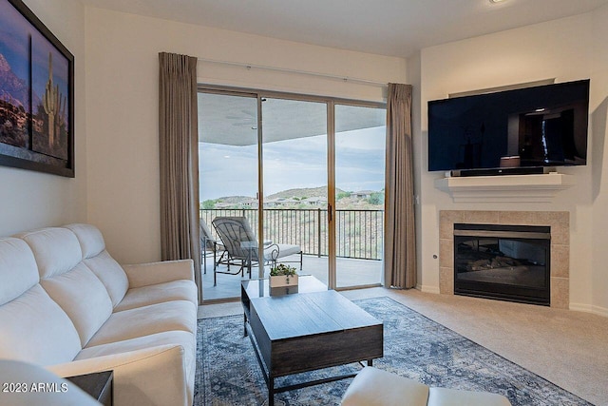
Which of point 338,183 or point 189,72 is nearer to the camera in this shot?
point 189,72

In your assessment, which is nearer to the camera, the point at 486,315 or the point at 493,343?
the point at 493,343

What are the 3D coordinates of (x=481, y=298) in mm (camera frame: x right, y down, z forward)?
(1999, 1072, 3604)

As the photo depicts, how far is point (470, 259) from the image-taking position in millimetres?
3705

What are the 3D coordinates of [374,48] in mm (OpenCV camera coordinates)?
(854, -1868, 3854)

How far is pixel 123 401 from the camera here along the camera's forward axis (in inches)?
44.3

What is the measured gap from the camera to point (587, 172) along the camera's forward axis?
316 centimetres

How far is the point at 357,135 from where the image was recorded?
4148 millimetres

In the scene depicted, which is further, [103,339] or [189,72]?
[189,72]

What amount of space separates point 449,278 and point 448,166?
4.27ft

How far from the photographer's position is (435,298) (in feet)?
11.9

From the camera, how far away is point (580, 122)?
306cm

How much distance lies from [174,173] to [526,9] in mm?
3777

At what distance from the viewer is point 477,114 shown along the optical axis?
3455mm

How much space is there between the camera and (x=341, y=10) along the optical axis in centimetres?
307

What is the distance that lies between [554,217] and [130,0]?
463cm

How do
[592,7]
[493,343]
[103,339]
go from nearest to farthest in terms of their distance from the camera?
[103,339]
[493,343]
[592,7]

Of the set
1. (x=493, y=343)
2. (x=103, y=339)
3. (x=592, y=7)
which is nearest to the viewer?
(x=103, y=339)

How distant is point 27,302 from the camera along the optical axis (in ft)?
4.32

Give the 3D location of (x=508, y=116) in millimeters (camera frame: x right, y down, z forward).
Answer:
(2117, -894, 3303)

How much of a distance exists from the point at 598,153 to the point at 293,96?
3158 mm

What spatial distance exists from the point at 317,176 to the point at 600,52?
3045 millimetres

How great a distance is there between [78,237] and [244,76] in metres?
2.29
